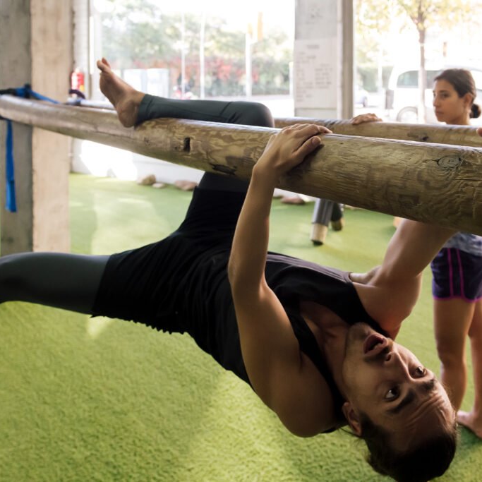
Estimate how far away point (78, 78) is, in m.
8.09
